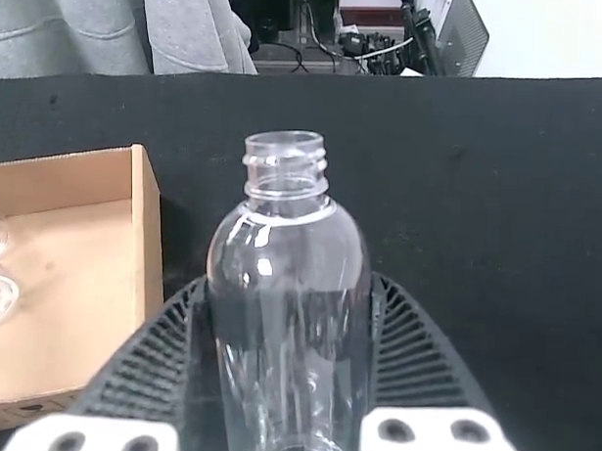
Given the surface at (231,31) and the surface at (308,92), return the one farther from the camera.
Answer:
The surface at (231,31)
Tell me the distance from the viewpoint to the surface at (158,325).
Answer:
10.6 cm
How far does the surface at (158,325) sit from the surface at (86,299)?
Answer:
21.7 cm
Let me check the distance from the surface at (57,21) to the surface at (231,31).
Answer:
20.5 cm
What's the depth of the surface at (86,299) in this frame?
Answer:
29.3 cm
